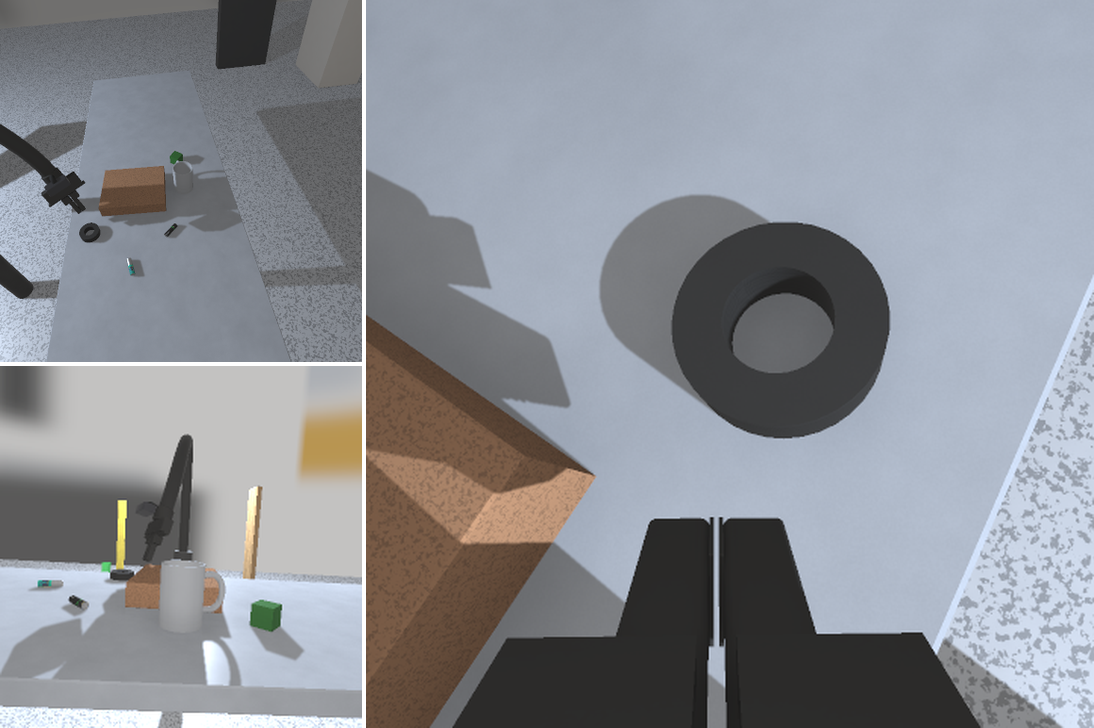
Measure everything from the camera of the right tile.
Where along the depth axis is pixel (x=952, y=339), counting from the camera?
6.8 in
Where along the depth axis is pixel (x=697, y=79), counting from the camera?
8.6 in
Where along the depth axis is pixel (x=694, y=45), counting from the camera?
8.8 in
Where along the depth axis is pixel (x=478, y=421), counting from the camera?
5.7 in
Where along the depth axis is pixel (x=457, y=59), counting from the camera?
9.5 in
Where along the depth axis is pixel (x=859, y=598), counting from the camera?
6.2 in
